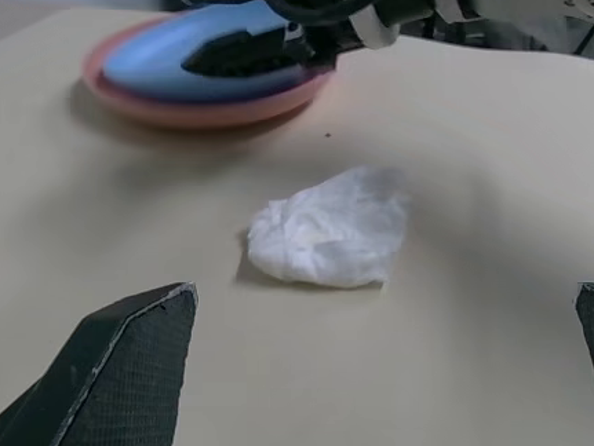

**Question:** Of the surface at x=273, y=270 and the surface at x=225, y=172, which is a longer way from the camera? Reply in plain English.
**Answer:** Of the surface at x=273, y=270 and the surface at x=225, y=172, the one with the larger depth is the surface at x=225, y=172.

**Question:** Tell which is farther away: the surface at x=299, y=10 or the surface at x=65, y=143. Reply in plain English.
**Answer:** When the surface at x=299, y=10 and the surface at x=65, y=143 are compared by camera distance, the farther is the surface at x=65, y=143.

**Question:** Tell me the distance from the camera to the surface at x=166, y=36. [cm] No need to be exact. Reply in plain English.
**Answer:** The distance from the camera to the surface at x=166, y=36 is 49 cm.

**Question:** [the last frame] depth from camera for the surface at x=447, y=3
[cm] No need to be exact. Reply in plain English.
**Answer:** The camera sees the surface at x=447, y=3 at a depth of 28 cm.

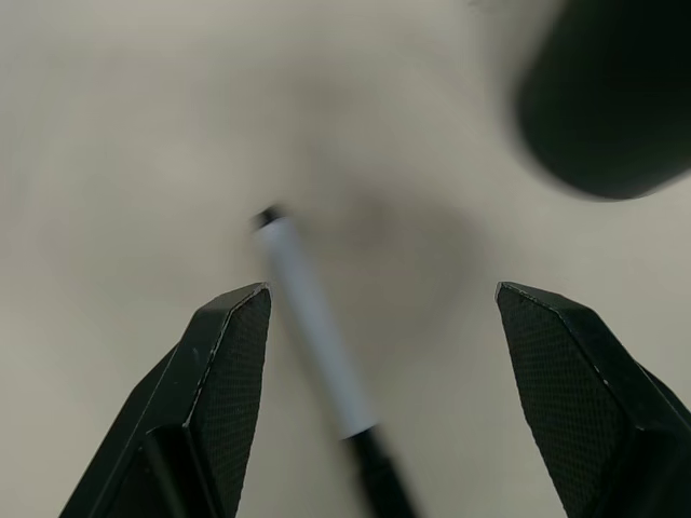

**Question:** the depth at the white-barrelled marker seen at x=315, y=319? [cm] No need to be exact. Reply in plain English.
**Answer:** The white-barrelled marker seen at x=315, y=319 sits 13 cm from the camera.

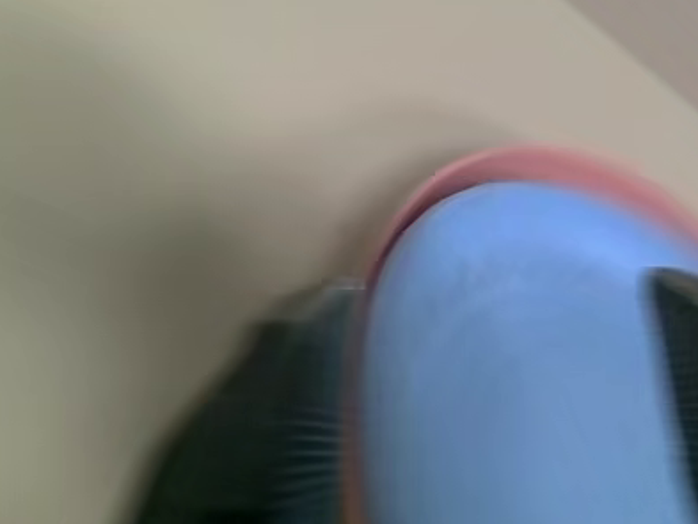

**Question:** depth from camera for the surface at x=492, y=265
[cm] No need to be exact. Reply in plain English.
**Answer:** In camera coordinates, the surface at x=492, y=265 has a depth of 21 cm.

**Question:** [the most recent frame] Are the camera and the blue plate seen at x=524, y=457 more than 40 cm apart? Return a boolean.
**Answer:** False

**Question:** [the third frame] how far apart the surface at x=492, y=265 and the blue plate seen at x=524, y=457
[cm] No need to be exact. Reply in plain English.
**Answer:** As the crow flies, the surface at x=492, y=265 to the blue plate seen at x=524, y=457 is 6 cm.

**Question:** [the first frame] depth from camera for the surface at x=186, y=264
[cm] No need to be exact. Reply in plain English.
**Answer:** Measured from the camera, the surface at x=186, y=264 is 28 cm away.

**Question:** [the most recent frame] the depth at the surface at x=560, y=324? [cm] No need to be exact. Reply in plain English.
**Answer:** From where the picture was taken, the surface at x=560, y=324 is about 22 cm away.

